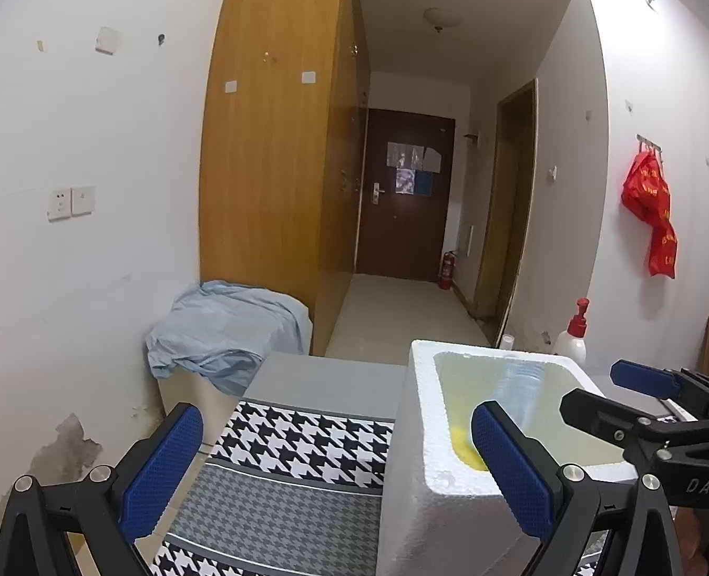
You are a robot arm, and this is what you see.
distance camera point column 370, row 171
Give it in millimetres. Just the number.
3686
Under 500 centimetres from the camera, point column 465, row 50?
yes
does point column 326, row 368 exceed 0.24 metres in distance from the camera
yes
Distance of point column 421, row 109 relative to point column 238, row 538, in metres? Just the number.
4.096
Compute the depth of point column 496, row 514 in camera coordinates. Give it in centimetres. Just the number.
12.6
